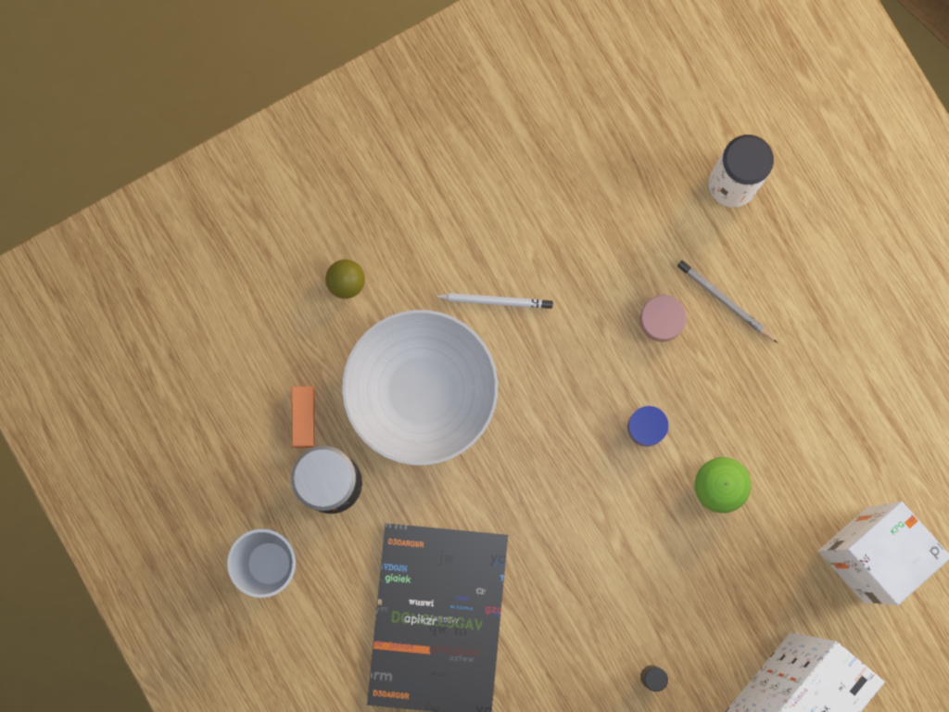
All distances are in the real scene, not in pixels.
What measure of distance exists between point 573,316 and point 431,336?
0.156 meters

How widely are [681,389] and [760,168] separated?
0.865 feet

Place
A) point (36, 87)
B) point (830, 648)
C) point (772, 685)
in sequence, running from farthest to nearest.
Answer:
point (36, 87)
point (772, 685)
point (830, 648)

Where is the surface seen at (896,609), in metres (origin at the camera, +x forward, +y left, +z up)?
(2.116, -0.451, -0.271)

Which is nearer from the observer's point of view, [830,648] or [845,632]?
[830,648]

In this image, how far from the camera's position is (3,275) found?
2.159 metres

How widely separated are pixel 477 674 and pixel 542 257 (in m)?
0.454

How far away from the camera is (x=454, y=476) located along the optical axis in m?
2.133

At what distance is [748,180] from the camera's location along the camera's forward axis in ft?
6.663

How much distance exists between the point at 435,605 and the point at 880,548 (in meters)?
0.476

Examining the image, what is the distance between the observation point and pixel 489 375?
210.9 centimetres

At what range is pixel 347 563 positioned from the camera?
2.124m

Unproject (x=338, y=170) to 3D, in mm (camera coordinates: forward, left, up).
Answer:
(2170, 149, 204)

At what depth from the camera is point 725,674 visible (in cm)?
210.9

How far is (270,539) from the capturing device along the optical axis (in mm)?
2094

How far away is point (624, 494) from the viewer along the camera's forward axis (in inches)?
83.87

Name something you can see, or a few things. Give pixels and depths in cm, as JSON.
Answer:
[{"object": "book", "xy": [437, 619], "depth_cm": 210.5}, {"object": "block", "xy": [303, 417], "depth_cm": 212.2}]

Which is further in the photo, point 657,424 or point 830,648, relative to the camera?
point 657,424
